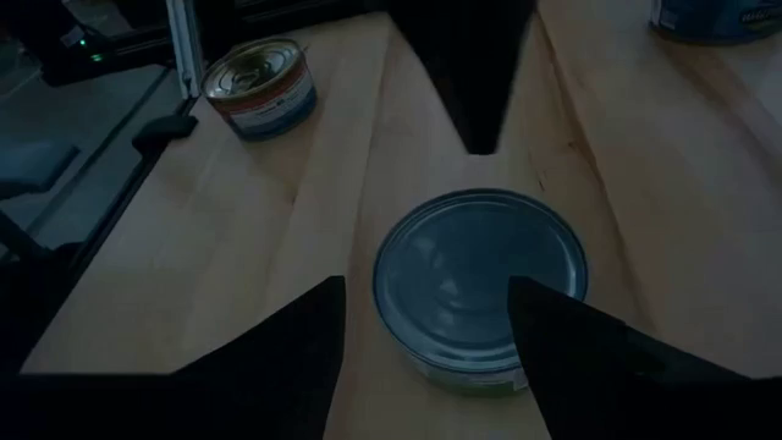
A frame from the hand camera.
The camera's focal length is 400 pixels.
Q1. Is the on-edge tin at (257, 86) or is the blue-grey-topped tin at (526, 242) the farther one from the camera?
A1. The on-edge tin is farther.

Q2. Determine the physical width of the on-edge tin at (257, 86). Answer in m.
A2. Roughly 0.076 m.

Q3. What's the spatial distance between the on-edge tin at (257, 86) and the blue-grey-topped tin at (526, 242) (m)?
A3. It's about 0.232 m.

